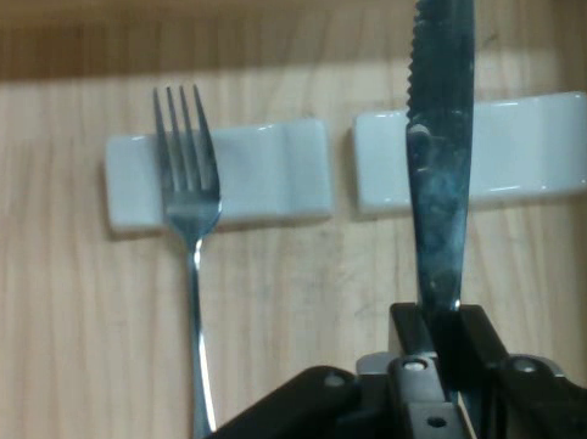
Q1. How far from the camera would you say the point at <206, 269> is? Tell me briefly.
A1. 358 mm, roughly.

Q2. If I'm looking through this camera, how far away is the point at <15, 299>? Tell me briefly.
A2. Looks like 366 mm.

Q3. Let me check the distance from the point at <284, 164> to the point at <117, 364>. Tell me briefly.
A3. approx 124 mm

Q4. The point at <437, 88>: less than 300 mm from camera?
A4. yes

